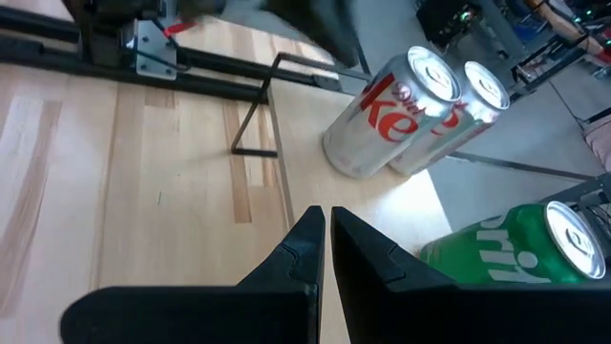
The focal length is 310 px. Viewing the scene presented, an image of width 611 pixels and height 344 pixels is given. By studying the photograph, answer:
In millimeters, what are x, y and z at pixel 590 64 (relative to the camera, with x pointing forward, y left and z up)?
(5070, -4744, 1708)

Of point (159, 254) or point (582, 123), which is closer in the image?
point (159, 254)

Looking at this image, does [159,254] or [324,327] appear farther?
[159,254]

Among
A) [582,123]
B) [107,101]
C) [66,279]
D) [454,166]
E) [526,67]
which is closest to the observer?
[66,279]

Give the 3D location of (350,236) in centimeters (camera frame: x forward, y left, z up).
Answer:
(7.9, -1.2, -1.7)

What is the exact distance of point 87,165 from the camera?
0.345 m

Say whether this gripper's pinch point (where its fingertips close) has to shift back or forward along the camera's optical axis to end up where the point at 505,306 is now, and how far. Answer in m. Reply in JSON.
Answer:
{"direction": "back", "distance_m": 0.074}

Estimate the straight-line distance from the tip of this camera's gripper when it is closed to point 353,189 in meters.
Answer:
0.202

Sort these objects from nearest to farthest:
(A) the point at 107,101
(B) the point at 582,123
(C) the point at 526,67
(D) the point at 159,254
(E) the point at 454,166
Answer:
(D) the point at 159,254 < (A) the point at 107,101 < (E) the point at 454,166 < (C) the point at 526,67 < (B) the point at 582,123

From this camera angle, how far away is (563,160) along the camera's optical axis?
307.2cm

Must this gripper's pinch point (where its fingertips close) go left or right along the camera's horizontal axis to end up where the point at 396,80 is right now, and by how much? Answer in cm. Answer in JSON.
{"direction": "right", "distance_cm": 6.0}

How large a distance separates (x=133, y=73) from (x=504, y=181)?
8.758 ft

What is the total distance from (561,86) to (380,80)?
496.6 cm

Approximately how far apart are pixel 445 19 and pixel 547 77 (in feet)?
3.617

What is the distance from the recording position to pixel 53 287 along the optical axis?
28.1 cm

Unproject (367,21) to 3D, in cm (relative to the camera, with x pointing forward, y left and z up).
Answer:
(263.6, -54.4, 125.2)

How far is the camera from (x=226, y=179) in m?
0.415

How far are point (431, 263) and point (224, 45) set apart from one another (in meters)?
0.469

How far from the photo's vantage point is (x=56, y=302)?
0.277 metres

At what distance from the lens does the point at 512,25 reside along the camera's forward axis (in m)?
2.861

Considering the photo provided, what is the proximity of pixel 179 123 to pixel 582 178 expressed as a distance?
13.003 feet

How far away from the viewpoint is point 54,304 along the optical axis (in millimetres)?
276

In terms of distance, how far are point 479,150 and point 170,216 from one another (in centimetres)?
261.5

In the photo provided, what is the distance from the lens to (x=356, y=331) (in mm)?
75

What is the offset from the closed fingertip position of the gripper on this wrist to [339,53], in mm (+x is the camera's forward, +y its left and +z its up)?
(117, -16, 102)

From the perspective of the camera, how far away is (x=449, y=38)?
117.12 inches

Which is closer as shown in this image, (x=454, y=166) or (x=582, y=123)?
(x=454, y=166)
